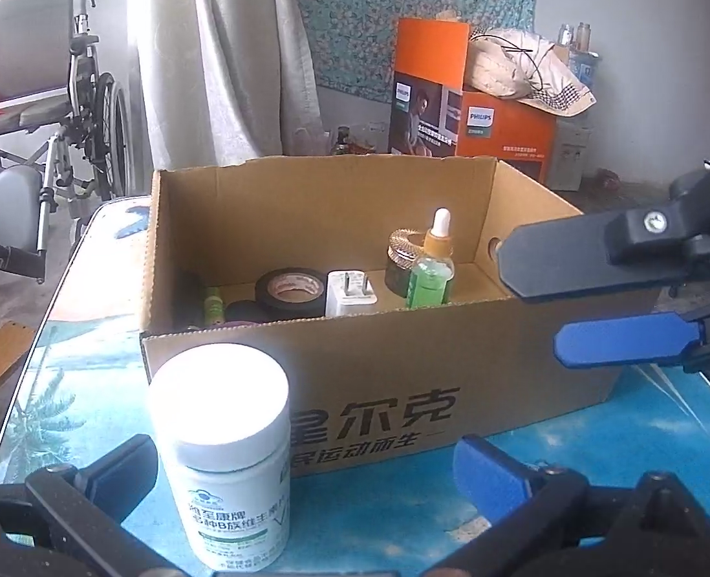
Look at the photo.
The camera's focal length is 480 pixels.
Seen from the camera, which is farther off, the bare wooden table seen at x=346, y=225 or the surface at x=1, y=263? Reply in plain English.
I can't answer that: there isn't a bare wooden table in the photo.
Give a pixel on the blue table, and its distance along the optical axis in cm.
x=656, y=423, 32 centimetres
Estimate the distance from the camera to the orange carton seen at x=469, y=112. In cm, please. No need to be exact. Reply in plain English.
The estimated depth of the orange carton seen at x=469, y=112 from the camera is 140 centimetres.
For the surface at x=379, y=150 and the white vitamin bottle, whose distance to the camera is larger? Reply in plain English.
In this photo, of the surface at x=379, y=150 and the white vitamin bottle, the more distant one is the surface at x=379, y=150.
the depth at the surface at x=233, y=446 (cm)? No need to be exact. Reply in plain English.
The estimated depth of the surface at x=233, y=446 from the camera is 16 centimetres.
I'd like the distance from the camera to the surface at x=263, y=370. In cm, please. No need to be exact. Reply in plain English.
From the lens, the surface at x=263, y=370 is about 18 centimetres away.
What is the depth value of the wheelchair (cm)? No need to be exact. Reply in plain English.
The z-distance from the camera to the wheelchair is 127 centimetres.
